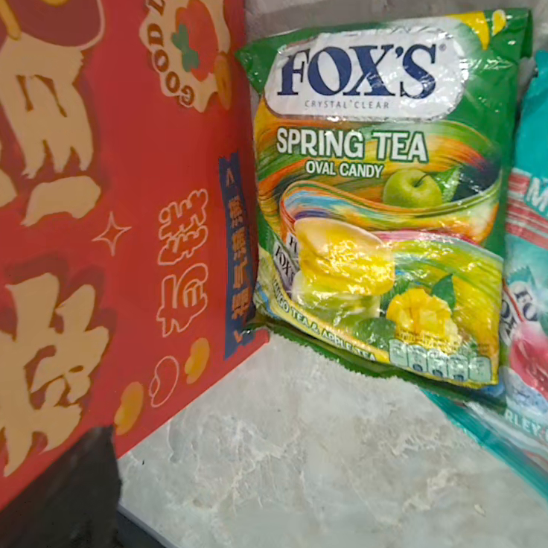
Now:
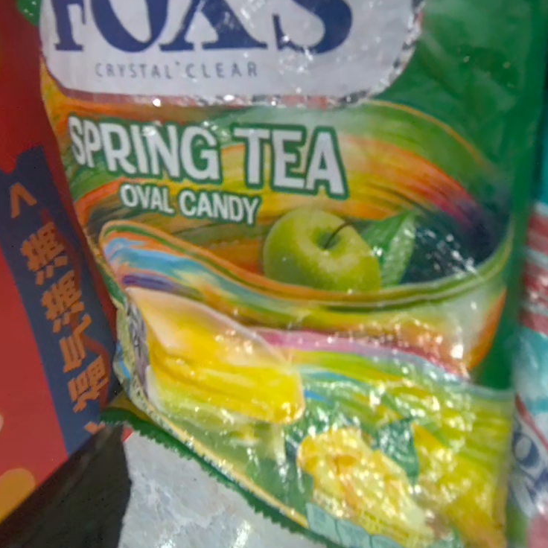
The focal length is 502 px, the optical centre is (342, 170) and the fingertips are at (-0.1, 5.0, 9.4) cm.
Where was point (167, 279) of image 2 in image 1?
[325, 210]
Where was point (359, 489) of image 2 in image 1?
[422, 321]
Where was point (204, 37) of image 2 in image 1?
[365, 90]
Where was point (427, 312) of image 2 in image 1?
[462, 214]
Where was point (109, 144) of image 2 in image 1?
[304, 140]
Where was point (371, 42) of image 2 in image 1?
[443, 95]
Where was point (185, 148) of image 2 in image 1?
[346, 142]
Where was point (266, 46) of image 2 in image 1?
[395, 95]
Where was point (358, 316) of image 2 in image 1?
[429, 219]
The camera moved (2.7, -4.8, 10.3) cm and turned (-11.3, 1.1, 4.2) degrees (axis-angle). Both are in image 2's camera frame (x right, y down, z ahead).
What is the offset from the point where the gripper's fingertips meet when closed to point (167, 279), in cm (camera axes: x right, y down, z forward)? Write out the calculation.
In image 1: (325, 210)
Lens distortion: small
Without the rotation = (325, 210) rotated by (11.3, -1.1, -4.2) degrees = (315, 112)
Shift in y = 112 - 279 = -167 px
Pixels from centre = 112 - 170 = -58 px
Depth = (focal length * move down - pixels from centre * move ahead) / shift = (502 * (-4.8) - (-58) * 10.3) / (-167) = (-2409.6 - (-597.4)) / (-167) = -1812.2 / (-167) = 10.9 cm
Right of the camera: about -3.7 cm
Down from the camera: about 2.2 cm
From the fingertips = (right, down, depth) - fingertips = (-3.7, 2.2, 10.9) - (-0.1, 5.0, 9.4) = (-3.6, -2.8, 1.5) cm
Would closing now pinch that exact spot? no
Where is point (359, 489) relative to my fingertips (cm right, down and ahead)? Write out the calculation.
In image 1: (422, 321)
Lens distortion: small
Without the rotation = (422, 321) rotated by (11.3, -1.1, -4.2) degrees = (416, 212)
Shift in y = 212 - 489 = -277 px
Pixels from centre = 212 - 170 = 42 px
Depth = (focal length * move down - pixels from centre * move ahead) / shift = (502 * (-4.8) - 42 * 10.3) / (-277) = (-2409.6 - 432.6) / (-277) = -2842.2 / (-277) = 10.3 cm
Right of the camera: about 0.4 cm
Down from the camera: about 6.1 cm
From the fingertips = (right, down, depth) - fingertips = (0.4, 6.1, 10.3) - (-0.1, 5.0, 9.4) = (0.5, 1.1, 0.9) cm
Would closing now pinch that exact spot? maybe
